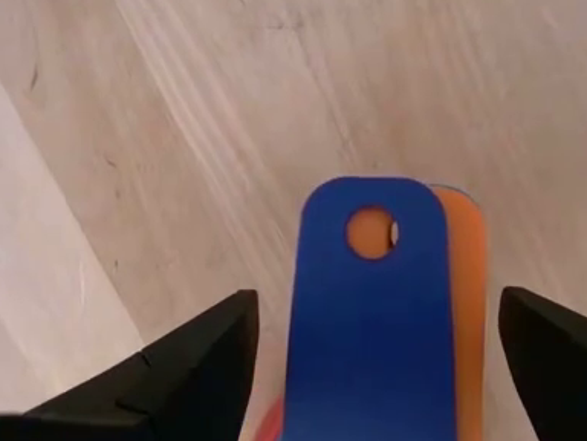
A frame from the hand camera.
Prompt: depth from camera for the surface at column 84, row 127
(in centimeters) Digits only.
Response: 16.6

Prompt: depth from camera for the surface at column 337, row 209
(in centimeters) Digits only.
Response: 9.6

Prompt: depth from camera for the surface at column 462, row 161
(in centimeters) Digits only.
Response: 14.6

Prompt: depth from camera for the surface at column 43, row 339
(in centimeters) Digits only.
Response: 18.4

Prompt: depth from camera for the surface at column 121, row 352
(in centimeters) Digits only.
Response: 18.0

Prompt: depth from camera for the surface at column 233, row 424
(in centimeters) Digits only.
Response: 9.0

